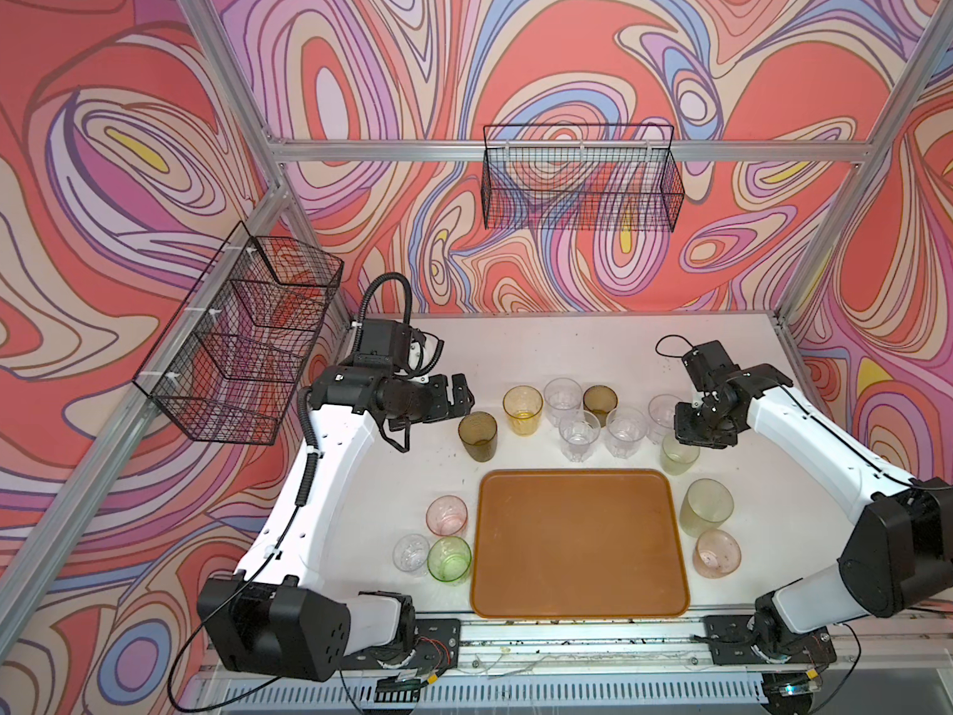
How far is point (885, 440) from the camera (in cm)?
90.7
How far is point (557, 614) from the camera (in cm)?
76.9
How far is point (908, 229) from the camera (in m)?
0.840
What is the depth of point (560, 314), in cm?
126.7
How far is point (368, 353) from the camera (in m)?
0.581
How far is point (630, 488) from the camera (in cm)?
92.3
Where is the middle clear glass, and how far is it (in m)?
(626, 427), 0.969 m
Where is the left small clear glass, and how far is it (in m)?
(411, 551), 0.816 m
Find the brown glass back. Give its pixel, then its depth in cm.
(601, 400), 99.3 cm
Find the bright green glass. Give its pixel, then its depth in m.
(448, 560), 0.834 m
